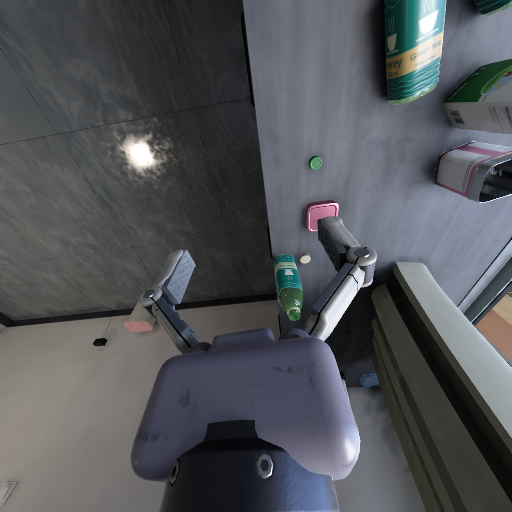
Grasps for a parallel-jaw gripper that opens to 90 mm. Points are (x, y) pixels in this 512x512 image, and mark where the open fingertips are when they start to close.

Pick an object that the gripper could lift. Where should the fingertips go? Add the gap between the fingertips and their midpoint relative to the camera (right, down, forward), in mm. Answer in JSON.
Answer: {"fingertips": [[307, 172], [324, 152]], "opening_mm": 50, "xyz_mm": [129, -203, 419]}

